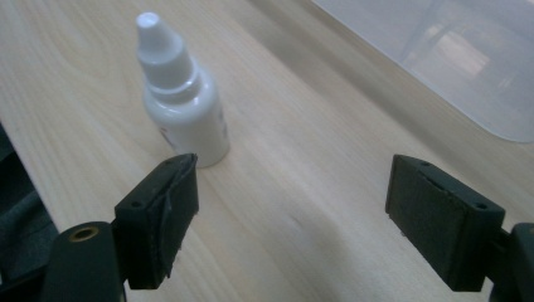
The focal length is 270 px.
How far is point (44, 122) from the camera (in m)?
0.160
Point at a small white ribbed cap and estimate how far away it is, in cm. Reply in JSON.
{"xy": [164, 58], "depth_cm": 8.7}
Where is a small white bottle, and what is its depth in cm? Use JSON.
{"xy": [183, 103], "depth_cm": 10.3}
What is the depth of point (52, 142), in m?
0.155
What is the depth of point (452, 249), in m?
0.069
